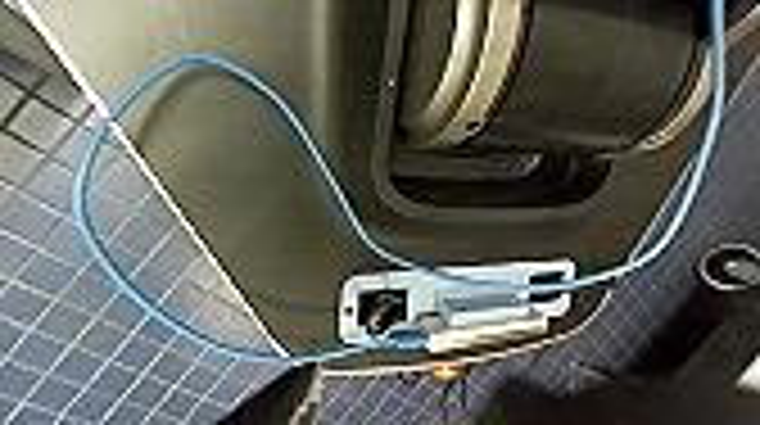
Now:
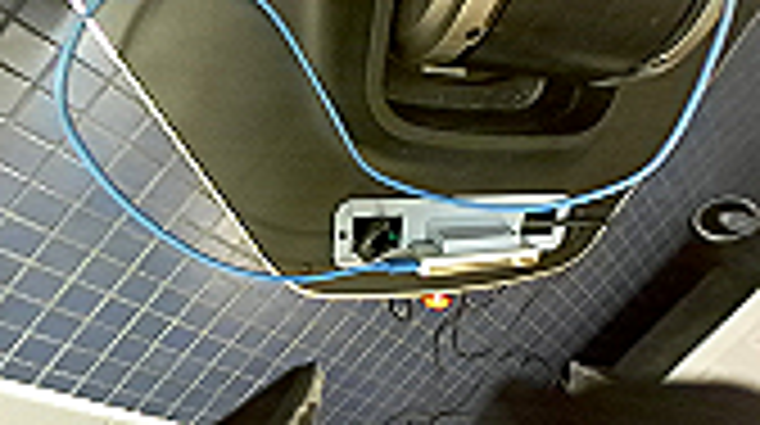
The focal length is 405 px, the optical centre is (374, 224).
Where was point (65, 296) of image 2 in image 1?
[64, 362]
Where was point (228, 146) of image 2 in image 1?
[235, 228]
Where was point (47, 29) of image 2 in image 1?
[66, 105]
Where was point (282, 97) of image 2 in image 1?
[289, 179]
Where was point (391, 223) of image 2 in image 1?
[397, 295]
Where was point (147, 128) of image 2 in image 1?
[152, 197]
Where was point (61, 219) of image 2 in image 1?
[65, 285]
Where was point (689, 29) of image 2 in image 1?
[680, 109]
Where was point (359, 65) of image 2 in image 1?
[364, 149]
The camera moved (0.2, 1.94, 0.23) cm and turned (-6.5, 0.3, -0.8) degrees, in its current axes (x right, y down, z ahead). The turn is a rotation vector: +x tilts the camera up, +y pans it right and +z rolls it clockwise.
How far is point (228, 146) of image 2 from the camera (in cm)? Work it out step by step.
Match in image 1: (235, 228)
Lens distortion: small
With the camera's turn undone = (235, 228) rotated by (6.5, -0.3, 0.8) degrees = (232, 180)
Shift in y = 180 − 146 = 34 px
Pixels from centre = 180 − 224 = -44 px
Depth = (focal length × move down − pixels from centre × move ahead) / shift = (405 × 1.94 − (-44) × 0.23) / 34 = (785.7 − (-10.12)) / 34 = 795.82 / 34 = 23.4 cm
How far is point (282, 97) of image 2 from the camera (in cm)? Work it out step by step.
Match in image 1: (289, 179)
Lens distortion: small
With the camera's turn undone = (289, 179) rotated by (6.5, -0.3, 0.8) degrees = (286, 130)
Shift in y = 130 − 97 = 33 px
Pixels from centre = 130 − 224 = -94 px
Depth = (focal length × move down − pixels from centre × move ahead) / shift = (405 × 1.94 − (-94) × 0.23) / 33 = (785.7 − (-21.62)) / 33 = 807.32 / 33 = 24.5 cm
